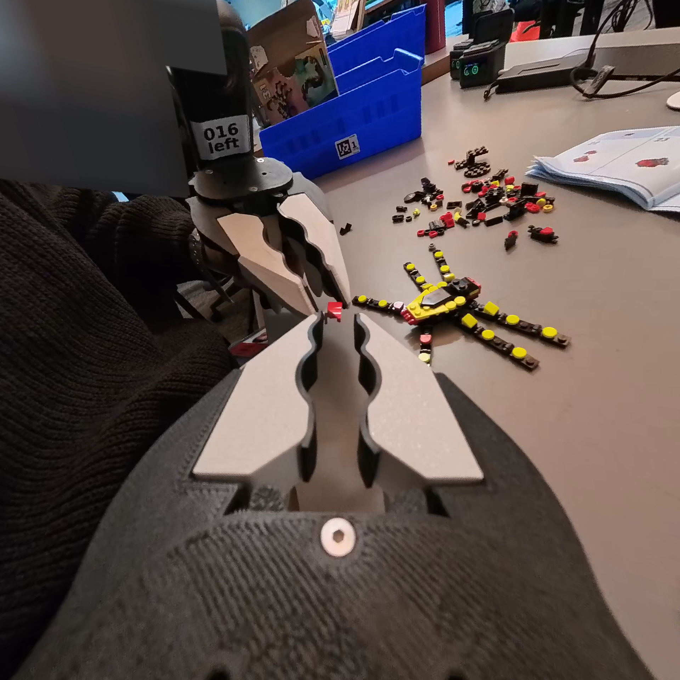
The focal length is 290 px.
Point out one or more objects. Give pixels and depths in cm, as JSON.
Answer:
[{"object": "instruction booklet", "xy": [618, 165], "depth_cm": 26.8}, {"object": "table", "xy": [551, 441], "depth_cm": 16.2}]

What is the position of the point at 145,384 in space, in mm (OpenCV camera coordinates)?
(-144, 33, 211)

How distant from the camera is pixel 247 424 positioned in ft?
0.247

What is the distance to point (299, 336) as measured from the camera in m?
0.111

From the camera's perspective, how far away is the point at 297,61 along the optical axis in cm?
49.3

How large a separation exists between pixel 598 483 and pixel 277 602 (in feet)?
0.576

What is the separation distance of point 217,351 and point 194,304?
171.9 centimetres

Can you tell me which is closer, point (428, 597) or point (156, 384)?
point (428, 597)

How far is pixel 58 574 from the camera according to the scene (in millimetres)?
137

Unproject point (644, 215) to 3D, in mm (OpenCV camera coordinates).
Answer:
(257, -105, 241)

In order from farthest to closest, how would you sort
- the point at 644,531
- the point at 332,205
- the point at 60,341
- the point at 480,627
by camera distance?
the point at 332,205 > the point at 60,341 > the point at 644,531 > the point at 480,627

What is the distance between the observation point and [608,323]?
19.3cm

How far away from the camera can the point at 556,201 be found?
28.8cm

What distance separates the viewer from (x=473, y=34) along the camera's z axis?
0.579m

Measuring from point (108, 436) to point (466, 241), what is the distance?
1.107ft

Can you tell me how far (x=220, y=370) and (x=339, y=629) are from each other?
22.4 centimetres

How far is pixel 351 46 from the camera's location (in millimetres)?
680

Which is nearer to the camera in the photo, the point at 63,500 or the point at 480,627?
the point at 480,627
